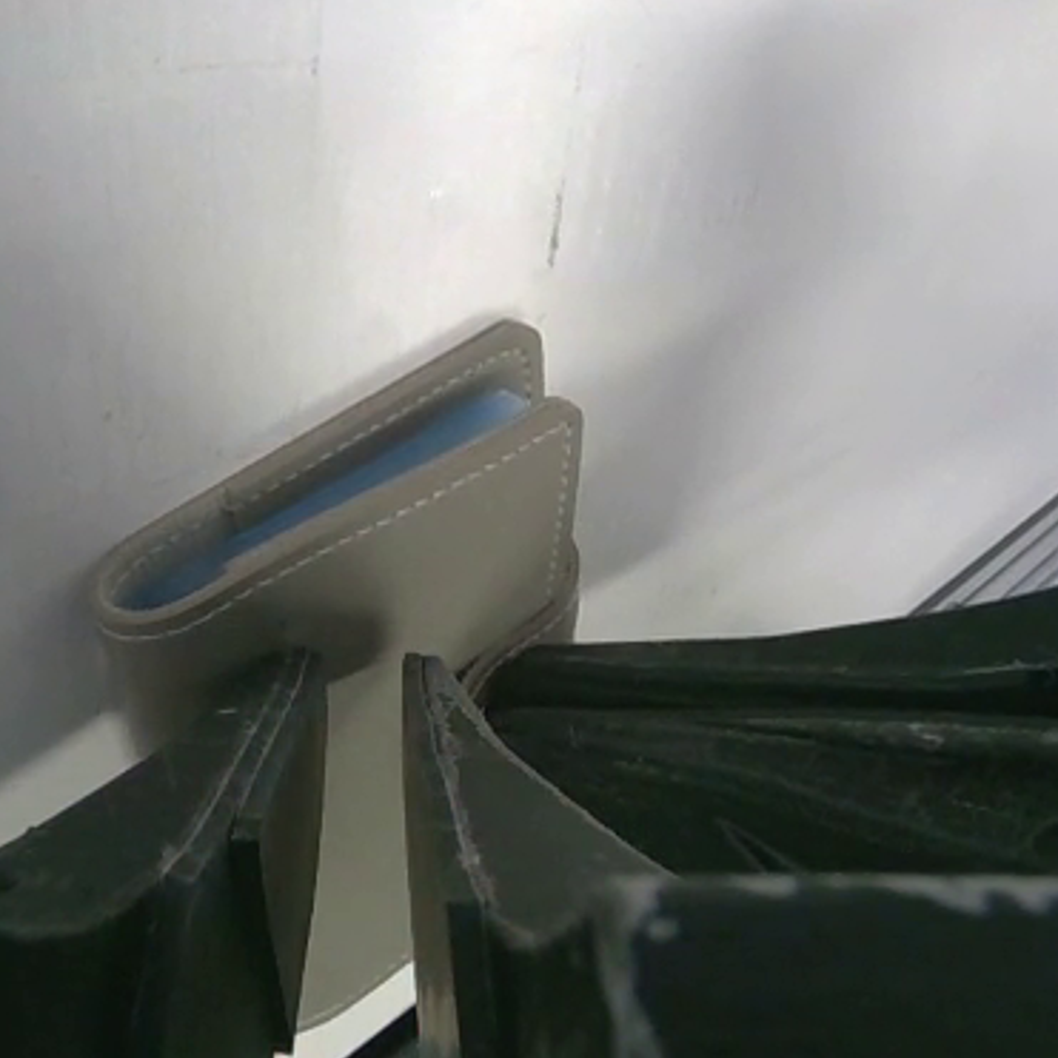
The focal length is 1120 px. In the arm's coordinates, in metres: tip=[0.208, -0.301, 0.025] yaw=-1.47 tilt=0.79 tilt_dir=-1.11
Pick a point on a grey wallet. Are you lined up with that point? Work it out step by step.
Grey wallet: pixel (412, 526)
Spot straight below the gripper: (330, 647)
Gap right in the picture ≈ 0.014 m
Gap up in the picture ≈ 0.015 m
Picture right, in the arm's axes = (cos(yaw), sin(yaw)) = (cos(-1.47), sin(-1.47)) = (0.101, -0.995)
Picture up, in the arm's axes = (-sin(yaw), cos(yaw)) = (0.995, 0.101)
Move = gap right × picture right + gap up × picture up = 0.014 × (0.101, -0.995) + 0.015 × (0.995, 0.101) = (0.016, -0.012) m
Target = tip + move = (0.208, -0.301) + (0.016, -0.012) = (0.224, -0.313) m
Distance to move = √(0.016² + (-0.012)²) = 0.02000 m
Lined up (within 0.02 m)? 0.02000 ≥ 0.02, so no
